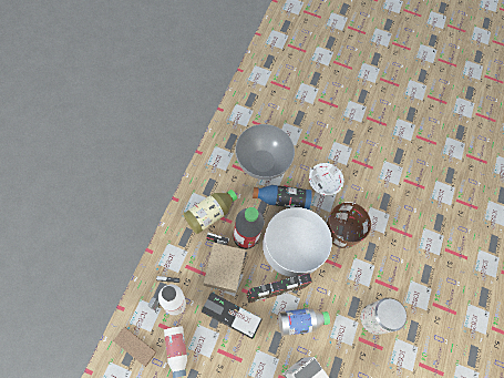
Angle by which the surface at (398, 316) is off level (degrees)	0
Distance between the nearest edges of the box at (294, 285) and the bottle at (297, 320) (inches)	1.6
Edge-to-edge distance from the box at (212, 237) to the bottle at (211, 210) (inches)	0.5
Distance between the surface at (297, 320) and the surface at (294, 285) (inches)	3.3
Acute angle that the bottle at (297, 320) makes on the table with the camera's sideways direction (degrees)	8
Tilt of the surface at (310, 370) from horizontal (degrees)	1
